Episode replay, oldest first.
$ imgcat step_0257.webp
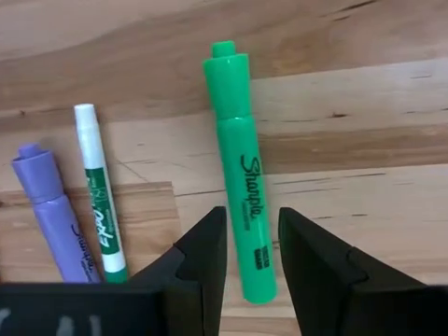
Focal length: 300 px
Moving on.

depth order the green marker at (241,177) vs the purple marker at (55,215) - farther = purple marker
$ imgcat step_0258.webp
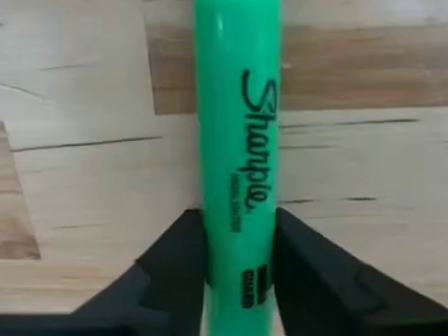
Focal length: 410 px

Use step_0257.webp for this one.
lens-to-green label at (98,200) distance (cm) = 15.2
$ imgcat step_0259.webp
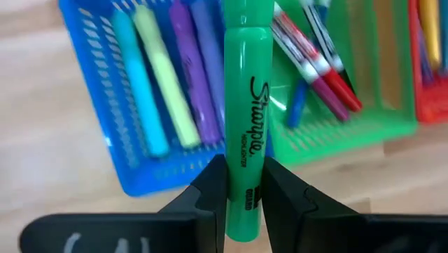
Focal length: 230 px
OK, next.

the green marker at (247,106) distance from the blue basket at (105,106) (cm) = 11.9
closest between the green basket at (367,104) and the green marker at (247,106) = green marker
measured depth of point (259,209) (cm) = 9.6
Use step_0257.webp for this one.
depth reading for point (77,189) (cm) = 16.4
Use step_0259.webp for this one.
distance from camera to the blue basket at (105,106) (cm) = 15.6
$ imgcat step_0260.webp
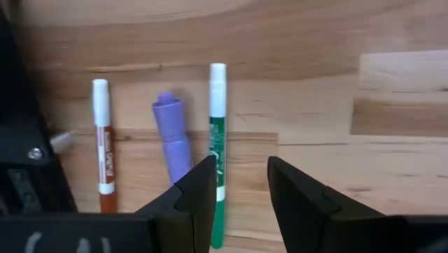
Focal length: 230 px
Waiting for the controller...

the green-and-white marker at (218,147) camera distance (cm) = 14.0
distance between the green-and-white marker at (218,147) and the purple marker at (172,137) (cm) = 2.8
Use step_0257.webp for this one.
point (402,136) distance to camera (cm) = 12.9
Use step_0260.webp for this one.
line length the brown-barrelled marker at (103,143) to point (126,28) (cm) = 8.2
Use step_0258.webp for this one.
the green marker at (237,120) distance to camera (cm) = 7.3
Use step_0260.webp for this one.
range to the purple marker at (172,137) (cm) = 13.7
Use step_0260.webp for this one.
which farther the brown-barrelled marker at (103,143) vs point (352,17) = brown-barrelled marker at (103,143)
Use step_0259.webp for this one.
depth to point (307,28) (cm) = 19.1
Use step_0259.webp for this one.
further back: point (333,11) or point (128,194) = point (333,11)
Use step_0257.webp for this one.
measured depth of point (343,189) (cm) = 14.2
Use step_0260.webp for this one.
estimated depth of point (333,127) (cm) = 13.1
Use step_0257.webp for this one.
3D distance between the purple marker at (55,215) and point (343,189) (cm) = 14.3
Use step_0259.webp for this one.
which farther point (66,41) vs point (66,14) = point (66,41)
